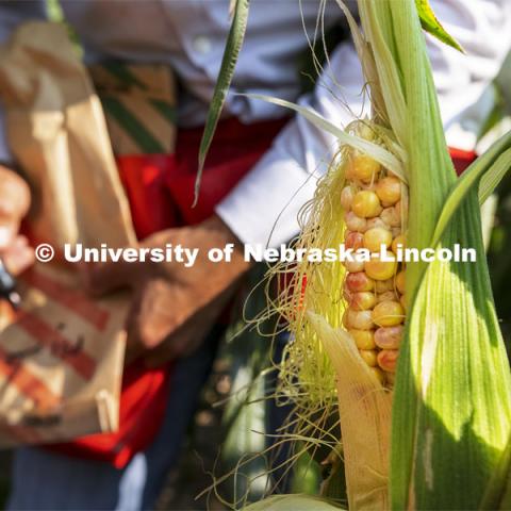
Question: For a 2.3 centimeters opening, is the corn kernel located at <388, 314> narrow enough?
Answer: Yes

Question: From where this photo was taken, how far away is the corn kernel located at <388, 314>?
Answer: Somewhere near 16.3 inches.

